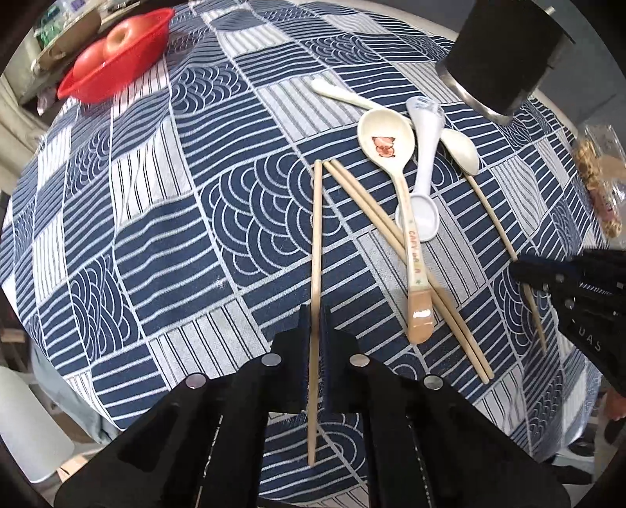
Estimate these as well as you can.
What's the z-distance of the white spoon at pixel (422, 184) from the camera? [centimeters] About 14.2 cm.
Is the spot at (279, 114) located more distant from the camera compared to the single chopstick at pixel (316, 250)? Yes
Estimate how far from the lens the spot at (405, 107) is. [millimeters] Approximately 171 mm.
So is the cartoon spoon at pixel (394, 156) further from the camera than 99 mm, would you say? Yes
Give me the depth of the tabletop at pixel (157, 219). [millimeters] 135 mm.
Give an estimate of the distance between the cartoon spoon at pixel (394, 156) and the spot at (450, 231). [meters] Roughly 0.064 m in a straight line.
